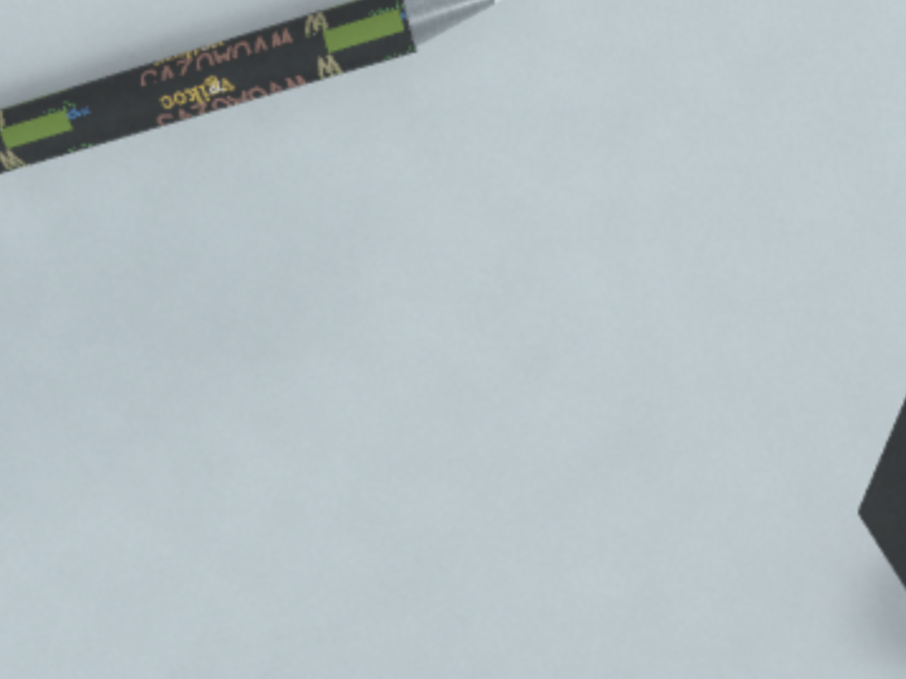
Q: how far in front of the tool tip is the pen, along the approach
Reply in plain English.
A: 77 millimetres in the pointing direction.
Q: Tell me how far the end effector's fingertips are from the spot at (700, 420). Reply in plain English.
A: I'd put it at 142 millimetres.
Q: In the left-right direction, how far is the pen from the fingers? Reply in plain English.
A: 29 millimetres left or so.
Q: Hey, is the spot at (8, 140) within 60 millimetres of your fingertips right now? Yes or no?
A: no
